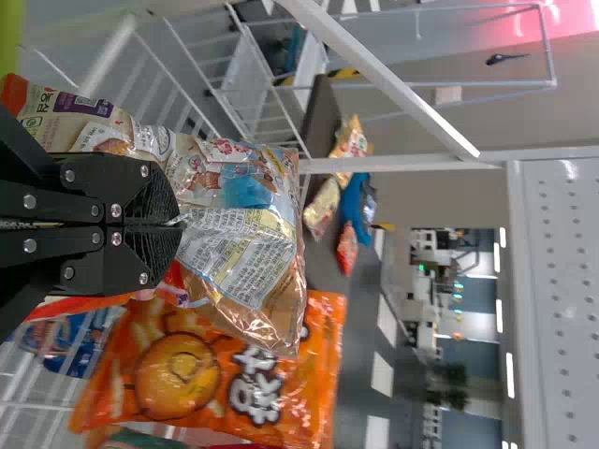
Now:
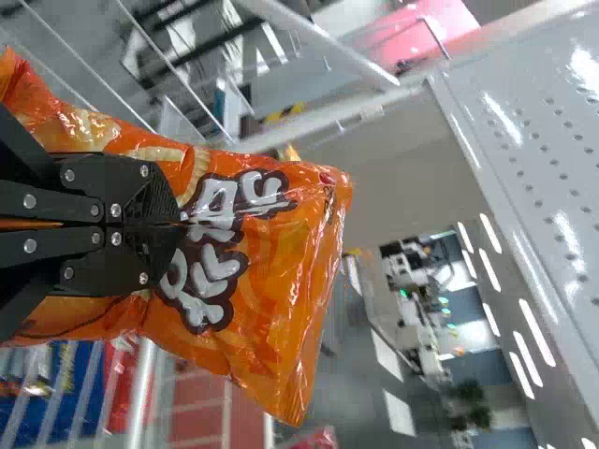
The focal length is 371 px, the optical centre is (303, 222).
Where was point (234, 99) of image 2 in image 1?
[313, 46]
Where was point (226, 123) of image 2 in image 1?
[299, 70]
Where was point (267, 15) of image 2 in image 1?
[376, 81]
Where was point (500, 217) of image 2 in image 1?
[522, 331]
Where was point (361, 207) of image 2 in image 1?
[407, 188]
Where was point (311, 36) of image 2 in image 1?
[411, 104]
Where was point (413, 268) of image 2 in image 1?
[439, 247]
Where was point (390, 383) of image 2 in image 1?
[382, 346]
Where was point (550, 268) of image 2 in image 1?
[546, 394]
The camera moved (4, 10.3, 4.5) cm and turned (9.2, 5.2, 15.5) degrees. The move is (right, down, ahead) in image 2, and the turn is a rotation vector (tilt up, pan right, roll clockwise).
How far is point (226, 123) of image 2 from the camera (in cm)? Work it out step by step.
In image 1: (299, 70)
Lens distortion: small
With the camera's turn undone = (299, 70) rotated by (-9.2, -5.2, -15.5) degrees = (235, 145)
Parallax in y = 145 - 123 = 22 px
Pixels from centre = 145 - 222 = -77 px
Depth = (focal length * move down - pixels from centre * move ahead) / parallax = (371 * 10.3 - (-77) * 4.5) / 22 = (3821.3 - (-346.5)) / 22 = 4167.8 / 22 = 189.4 cm
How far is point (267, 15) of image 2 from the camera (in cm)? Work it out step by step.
In image 1: (376, 81)
Lens distortion: small
With the camera's turn undone = (376, 81) rotated by (-9.2, -5.2, -15.5) degrees = (309, 137)
Parallax in y = 137 - 15 = 122 px
Pixels from centre = 137 - 222 = -85 px
Depth = (focal length * move down - pixels from centre * move ahead) / parallax = (371 * 10.3 - (-85) * 4.5) / 122 = (3821.3 - (-382.5)) / 122 = 4203.8 / 122 = 34.5 cm
